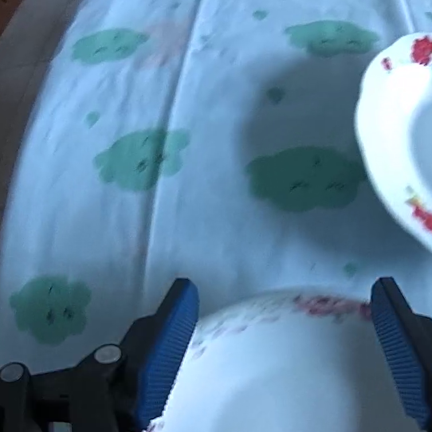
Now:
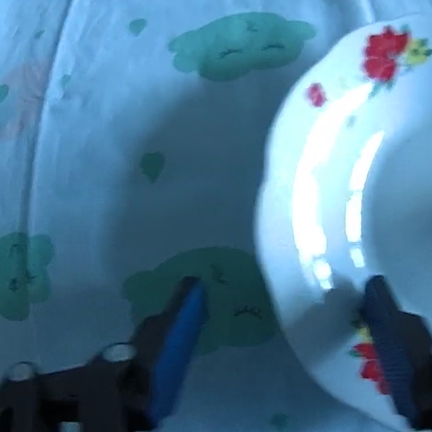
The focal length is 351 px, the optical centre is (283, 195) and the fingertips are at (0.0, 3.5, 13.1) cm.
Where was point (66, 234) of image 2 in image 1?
[203, 131]
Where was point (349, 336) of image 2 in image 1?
[406, 195]
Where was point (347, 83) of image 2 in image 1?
[403, 61]
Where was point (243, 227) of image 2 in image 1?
[337, 136]
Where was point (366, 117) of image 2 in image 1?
[412, 83]
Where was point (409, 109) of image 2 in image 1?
out of view
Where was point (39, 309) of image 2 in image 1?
[167, 180]
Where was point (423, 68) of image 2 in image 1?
out of view
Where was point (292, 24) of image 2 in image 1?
[365, 31]
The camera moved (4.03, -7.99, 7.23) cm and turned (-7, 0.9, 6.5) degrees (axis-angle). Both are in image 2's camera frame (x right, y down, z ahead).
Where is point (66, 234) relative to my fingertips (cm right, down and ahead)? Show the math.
Same point in image 1: (203, 131)
Lens distortion: significant, but it mostly cancels in the depth
Without the rotation = (203, 131) rotated by (7, -0.9, -6.5) degrees = (185, 95)
Shift in y = 95 − 234 = -139 px
Pixels from centre = 95 − 195 = -100 px
Depth = (focal length × move down − pixels from centre × move ahead) / shift = (351 × (-7.99) − (-100) × 7.23) / (-139) = (-2804.49 − (-723)) / (-139) = -2081.49 / (-139) = 15.0 cm
Right of the camera ≈ -10.8 cm
Down from the camera ≈ 1.9 cm
Offset = (right, down, depth) − fingertips = (-10.8, 1.9, 15.0) − (0.0, 3.5, 13.1) = (-10.8, -1.6, 1.9) cm
Would closing now pinch that exact spot? no
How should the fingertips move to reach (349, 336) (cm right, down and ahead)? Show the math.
Same point in image 1: (406, 195)
Lens distortion: significant, but it mostly cancels in the depth
Without the rotation = (406, 195) rotated by (7, -0.9, -6.5) degrees = (398, 138)
Shift in y = 138 − 336 = -198 px
Pixels from centre = 138 − 195 = -57 px
Depth = (focal length × move down − pixels from centre × move ahead) / shift = (351 × (-7.99) − (-57) × 7.23) / (-198) = (-2804.49 − (-412.11)) / (-198) = -2392.38 / (-198) = 12.1 cm
Right of the camera ≈ 2.5 cm
Down from the camera ≈ 5.2 cm
Offset = (right, down, depth) − fingertips = (2.5, 5.2, 12.1) − (0.0, 3.5, 13.1) = (2.5, 1.7, -1.0) cm
Would closing now pinch that exact spot? maybe
